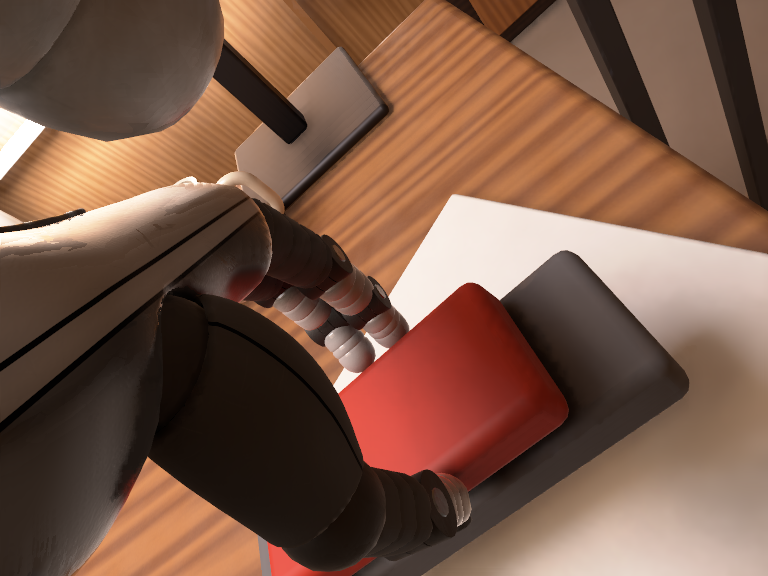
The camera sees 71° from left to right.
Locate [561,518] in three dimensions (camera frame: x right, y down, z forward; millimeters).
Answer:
(75, 97, 227)

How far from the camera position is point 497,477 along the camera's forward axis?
0.171 m

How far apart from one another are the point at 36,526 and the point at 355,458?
5.4 centimetres

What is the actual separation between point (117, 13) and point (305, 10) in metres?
1.711

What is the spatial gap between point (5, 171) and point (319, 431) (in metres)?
1.768

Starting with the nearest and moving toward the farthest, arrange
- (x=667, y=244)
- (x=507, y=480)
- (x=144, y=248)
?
(x=144, y=248) → (x=507, y=480) → (x=667, y=244)

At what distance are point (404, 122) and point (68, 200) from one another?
1579 mm

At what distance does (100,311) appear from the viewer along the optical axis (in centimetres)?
6.8

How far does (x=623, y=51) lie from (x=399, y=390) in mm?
565

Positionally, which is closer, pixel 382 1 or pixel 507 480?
pixel 507 480

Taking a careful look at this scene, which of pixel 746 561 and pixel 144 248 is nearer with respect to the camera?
pixel 144 248

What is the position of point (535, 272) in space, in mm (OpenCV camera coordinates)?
(55, -6, 195)

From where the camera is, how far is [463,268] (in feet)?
1.086

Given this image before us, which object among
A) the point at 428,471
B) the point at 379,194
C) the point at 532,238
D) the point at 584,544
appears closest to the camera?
the point at 428,471

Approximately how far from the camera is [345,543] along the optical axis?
9.8cm

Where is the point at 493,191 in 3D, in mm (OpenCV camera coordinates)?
(73, -64, 359)

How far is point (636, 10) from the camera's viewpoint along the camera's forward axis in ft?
4.710

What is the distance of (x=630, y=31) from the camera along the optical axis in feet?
4.632

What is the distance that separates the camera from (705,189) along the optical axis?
268mm

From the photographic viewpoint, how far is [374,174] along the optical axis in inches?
18.03

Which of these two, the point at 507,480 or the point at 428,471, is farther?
the point at 507,480

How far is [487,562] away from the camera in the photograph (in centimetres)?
23.8

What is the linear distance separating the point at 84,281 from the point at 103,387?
0.015 m
